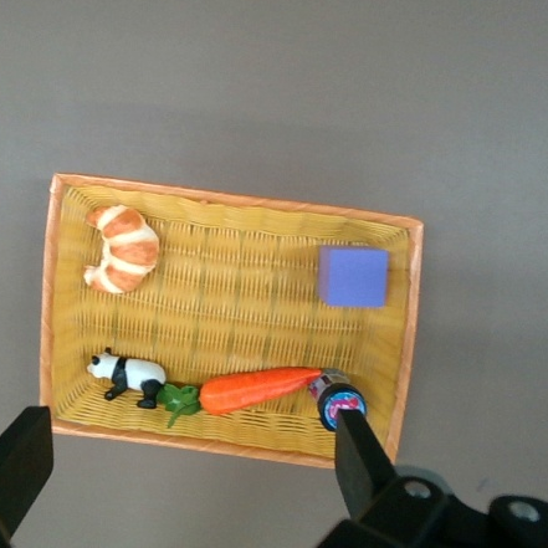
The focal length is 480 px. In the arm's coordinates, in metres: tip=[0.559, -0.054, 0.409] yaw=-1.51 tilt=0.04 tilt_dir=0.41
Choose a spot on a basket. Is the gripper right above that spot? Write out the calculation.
Basket: at (229, 302)
Going straight down, the gripper lands at: (220, 290)
Error right in the image ≈ 0.010 m
Error up in the image ≈ -0.015 m
Image right, in the arm's axes = (cos(yaw), sin(yaw)) = (cos(-1.51), sin(-1.51)) = (0.061, -0.998)
Image up, in the arm's axes = (-sin(yaw), cos(yaw)) = (0.998, 0.061)
Move = error right × image right + error up × image up = 0.010 × (0.061, -0.998) + (-0.015) × (0.998, 0.061) = (-0.014, -0.011) m
Target = tip + move = (0.559, -0.054) + (-0.014, -0.011) = (0.545, -0.065) m
Distance to move = √((-0.014)² + (-0.011)²) = 0.018 m
Lined up (within 0.02 m)? 0.018 < 0.02, so yes
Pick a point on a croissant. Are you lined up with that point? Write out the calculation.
Croissant: at (129, 252)
Going straight down, the gripper lands at: (220, 290)
Error right in the image ≈ -0.096 m
Error up in the image ≈ 0.048 m
Image right, in the arm's axes = (cos(yaw), sin(yaw)) = (cos(-1.51), sin(-1.51)) = (0.061, -0.998)
Image up, in the arm's axes = (-sin(yaw), cos(yaw)) = (0.998, 0.061)
Move = error right × image right + error up × image up = -0.096 × (0.061, -0.998) + 0.048 × (0.998, 0.061) = (0.042, 0.099) m
Target = tip + move = (0.559, -0.054) + (0.042, 0.099) = (0.601, 0.045) m
Distance to move = √(0.042² + 0.099²) = 0.108 m
Lined up (within 0.02 m)? 0.108 ≥ 0.02, so no
